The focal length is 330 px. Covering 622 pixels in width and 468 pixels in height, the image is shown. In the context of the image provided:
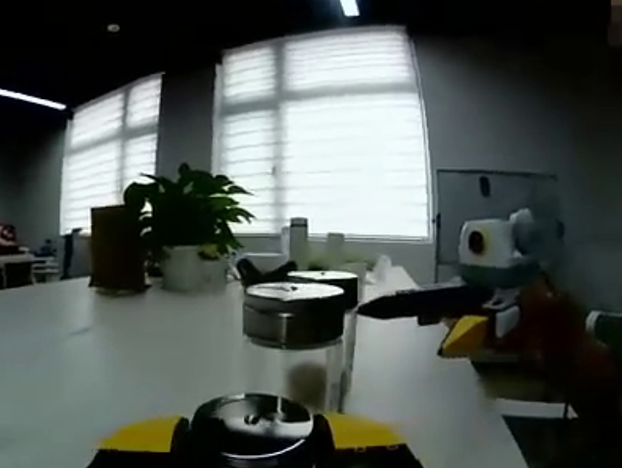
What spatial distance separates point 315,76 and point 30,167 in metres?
4.059

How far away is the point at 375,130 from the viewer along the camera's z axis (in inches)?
93.12

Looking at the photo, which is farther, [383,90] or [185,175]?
[383,90]

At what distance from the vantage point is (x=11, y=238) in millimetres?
2136

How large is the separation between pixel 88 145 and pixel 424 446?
415.1 cm

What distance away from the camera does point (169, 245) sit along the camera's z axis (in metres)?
0.852

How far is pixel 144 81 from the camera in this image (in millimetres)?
2956

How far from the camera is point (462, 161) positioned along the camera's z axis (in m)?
2.151

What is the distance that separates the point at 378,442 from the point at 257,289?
112mm

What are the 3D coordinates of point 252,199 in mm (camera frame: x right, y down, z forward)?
(-457, -279, 2608)

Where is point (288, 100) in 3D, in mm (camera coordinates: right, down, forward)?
(-145, -1087, 2545)

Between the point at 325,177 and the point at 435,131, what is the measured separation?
898 millimetres

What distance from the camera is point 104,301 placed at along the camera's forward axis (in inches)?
26.39

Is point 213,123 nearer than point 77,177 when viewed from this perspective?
Yes

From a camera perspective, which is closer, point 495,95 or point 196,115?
point 495,95

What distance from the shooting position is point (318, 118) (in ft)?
8.136

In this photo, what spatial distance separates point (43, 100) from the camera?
265.1 cm

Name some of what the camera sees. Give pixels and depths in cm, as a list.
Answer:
- brown-filled jar (295, 345): 15.3 cm
